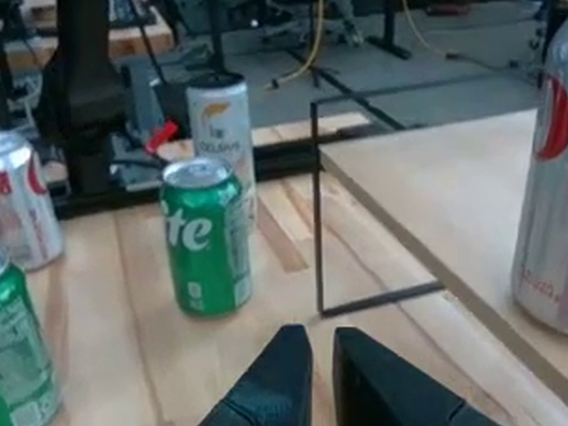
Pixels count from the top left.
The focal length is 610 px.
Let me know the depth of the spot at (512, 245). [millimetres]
about 304 mm

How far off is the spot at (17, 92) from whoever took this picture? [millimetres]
about 1716 mm

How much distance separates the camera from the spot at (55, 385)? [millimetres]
about 405 mm

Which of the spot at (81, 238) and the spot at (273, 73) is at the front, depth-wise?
the spot at (81, 238)

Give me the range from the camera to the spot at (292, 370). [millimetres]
about 84 mm

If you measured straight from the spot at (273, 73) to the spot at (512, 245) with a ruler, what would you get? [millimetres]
about 3973 mm

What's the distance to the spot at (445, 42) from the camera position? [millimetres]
about 4553 mm

